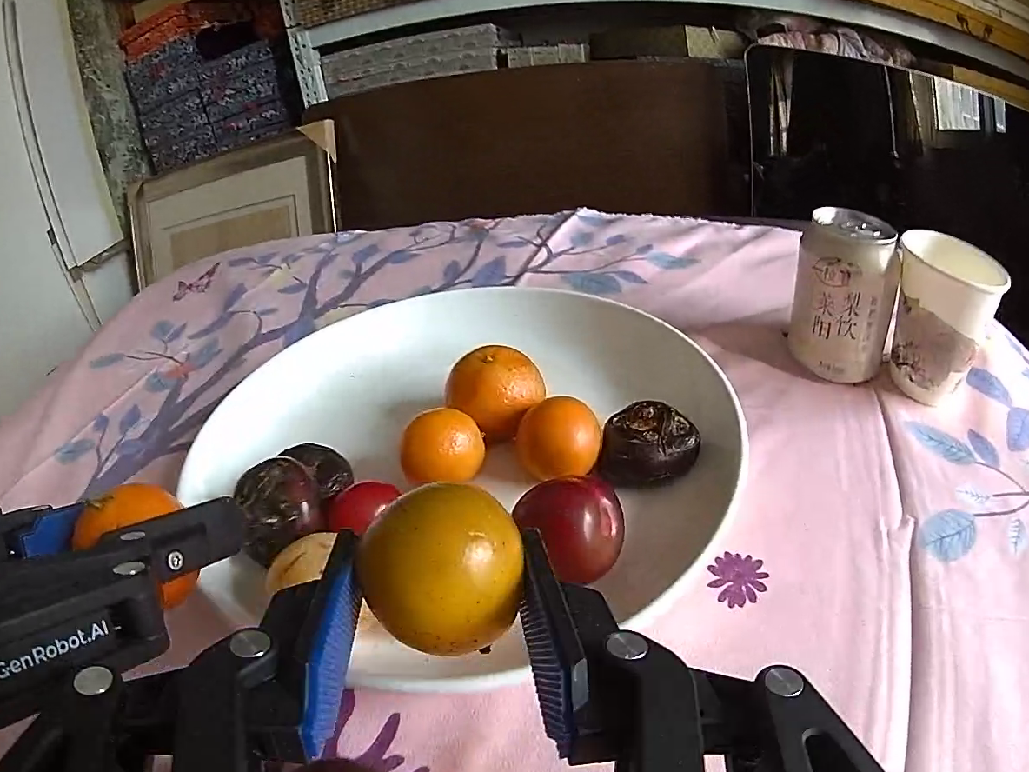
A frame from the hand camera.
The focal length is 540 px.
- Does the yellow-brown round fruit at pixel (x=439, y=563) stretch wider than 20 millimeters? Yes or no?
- yes
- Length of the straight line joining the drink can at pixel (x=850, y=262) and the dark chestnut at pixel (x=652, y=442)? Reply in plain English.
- Going straight from the drink can at pixel (x=850, y=262) to the dark chestnut at pixel (x=652, y=442) covers 153 millimeters.
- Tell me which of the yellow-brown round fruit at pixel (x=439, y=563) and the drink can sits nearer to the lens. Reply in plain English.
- Of the drink can and the yellow-brown round fruit at pixel (x=439, y=563), the one nearer the lens is the yellow-brown round fruit.
